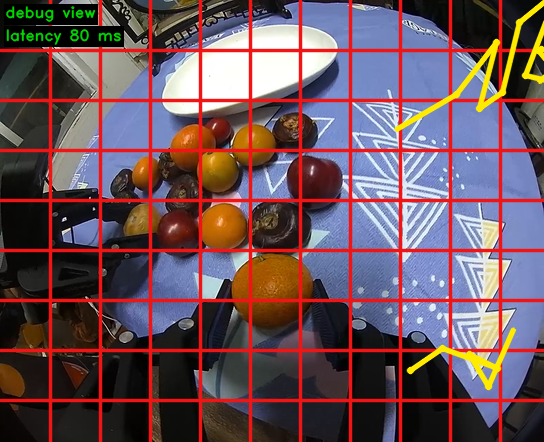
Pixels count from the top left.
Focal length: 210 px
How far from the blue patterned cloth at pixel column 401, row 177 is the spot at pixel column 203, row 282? 188 millimetres.
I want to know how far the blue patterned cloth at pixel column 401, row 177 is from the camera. 149 millimetres.
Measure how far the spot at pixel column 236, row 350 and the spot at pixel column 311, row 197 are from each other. 115 millimetres.
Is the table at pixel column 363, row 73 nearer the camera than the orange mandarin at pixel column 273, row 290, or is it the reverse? The orange mandarin.
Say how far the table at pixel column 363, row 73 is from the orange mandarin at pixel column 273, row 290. 273 millimetres.
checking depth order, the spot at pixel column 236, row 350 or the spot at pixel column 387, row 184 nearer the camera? The spot at pixel column 236, row 350.
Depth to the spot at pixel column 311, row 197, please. 138 millimetres.
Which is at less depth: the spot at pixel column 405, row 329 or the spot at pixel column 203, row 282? The spot at pixel column 405, row 329.
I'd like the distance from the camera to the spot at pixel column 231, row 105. 173 millimetres.
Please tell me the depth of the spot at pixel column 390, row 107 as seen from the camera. 169 millimetres.
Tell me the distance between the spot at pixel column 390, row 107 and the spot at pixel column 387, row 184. 102 millimetres.
